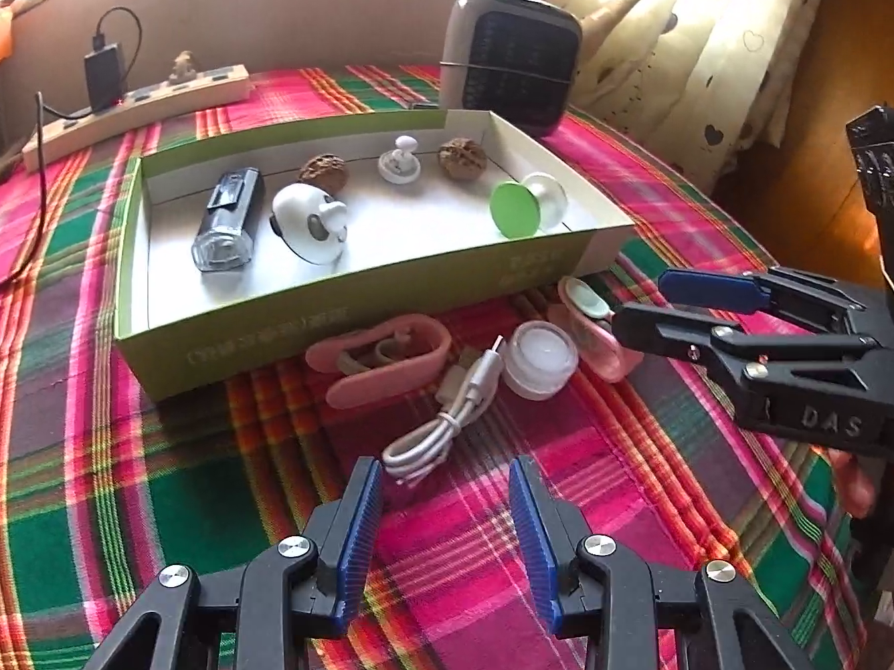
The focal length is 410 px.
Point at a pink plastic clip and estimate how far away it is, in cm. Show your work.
Location: (409, 346)
Opposite edges: (372, 328), (393, 396)
Size in pixels = √((393 − 372)² + (396 − 328)²) = 71 px
Physical size ≈ 2.5 cm
Distance = focal length × physical size / size in pixels = 410 × 2.5 / 71 = 14.4 cm
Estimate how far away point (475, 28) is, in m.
0.240
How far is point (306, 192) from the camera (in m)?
0.169
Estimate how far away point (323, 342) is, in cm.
13.9
